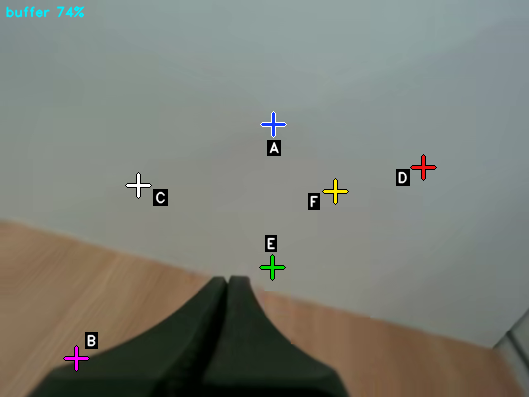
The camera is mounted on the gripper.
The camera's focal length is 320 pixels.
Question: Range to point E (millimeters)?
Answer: 529

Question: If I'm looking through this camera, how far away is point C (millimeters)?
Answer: 480

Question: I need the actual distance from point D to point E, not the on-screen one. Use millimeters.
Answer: 274

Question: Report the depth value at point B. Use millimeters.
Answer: 389

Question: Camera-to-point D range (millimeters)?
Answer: 410

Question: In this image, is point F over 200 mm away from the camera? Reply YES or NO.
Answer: YES

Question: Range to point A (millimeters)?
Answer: 406

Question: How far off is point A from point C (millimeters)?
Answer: 226

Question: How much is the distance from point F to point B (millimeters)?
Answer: 392

